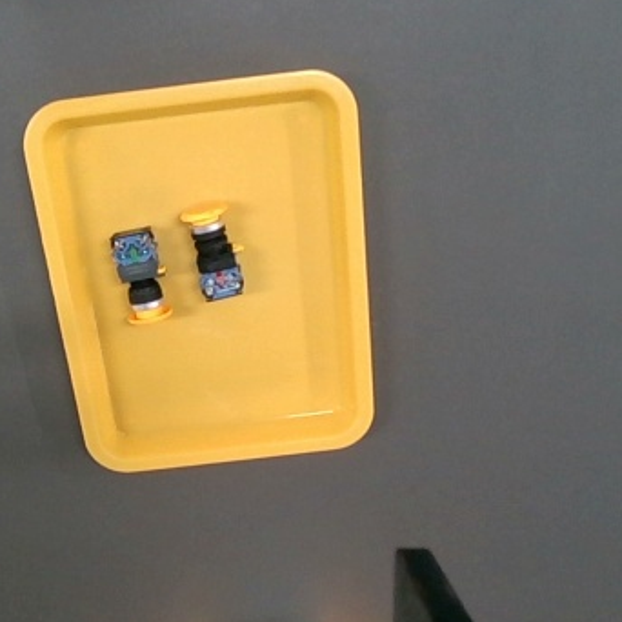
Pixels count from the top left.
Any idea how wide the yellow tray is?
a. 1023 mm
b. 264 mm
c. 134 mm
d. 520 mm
b. 264 mm
